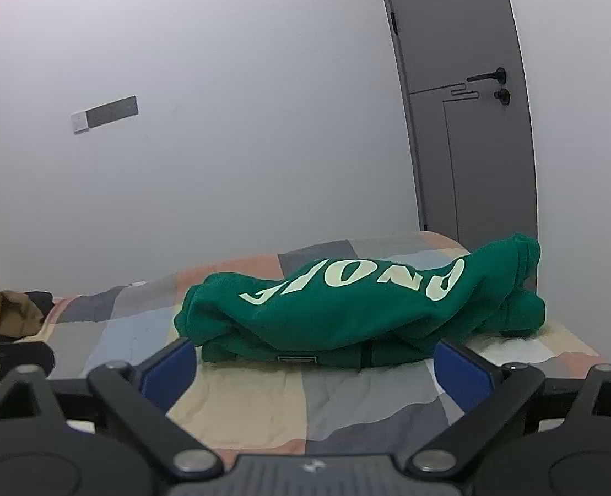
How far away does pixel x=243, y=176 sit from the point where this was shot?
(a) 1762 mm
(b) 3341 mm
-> a
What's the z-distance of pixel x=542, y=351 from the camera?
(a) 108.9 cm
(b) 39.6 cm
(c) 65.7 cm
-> b
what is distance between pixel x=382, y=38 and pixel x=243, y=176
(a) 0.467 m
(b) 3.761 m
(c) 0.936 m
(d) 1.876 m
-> c
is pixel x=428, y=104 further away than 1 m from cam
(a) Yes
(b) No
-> a
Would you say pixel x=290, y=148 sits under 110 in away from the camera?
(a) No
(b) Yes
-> b
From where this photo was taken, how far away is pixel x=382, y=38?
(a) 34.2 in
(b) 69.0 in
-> b
